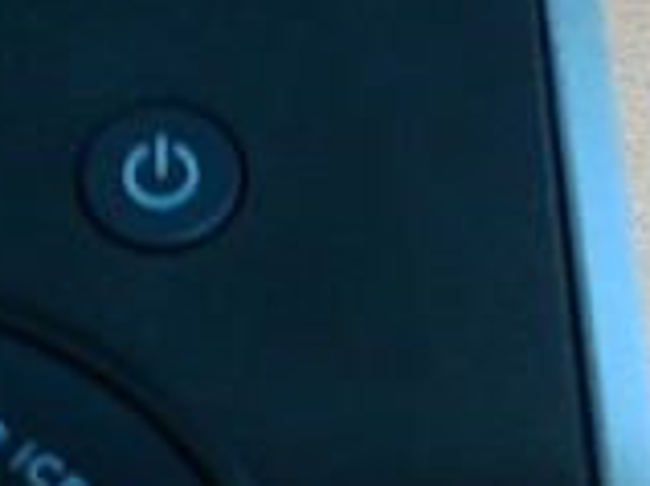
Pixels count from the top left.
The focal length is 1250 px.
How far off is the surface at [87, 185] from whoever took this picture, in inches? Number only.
3.7

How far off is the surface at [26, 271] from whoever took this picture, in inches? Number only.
3.6

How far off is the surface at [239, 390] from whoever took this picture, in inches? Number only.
3.5

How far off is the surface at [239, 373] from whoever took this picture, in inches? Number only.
3.5

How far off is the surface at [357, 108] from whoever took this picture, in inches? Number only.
3.9

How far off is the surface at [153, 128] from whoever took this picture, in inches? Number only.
3.8

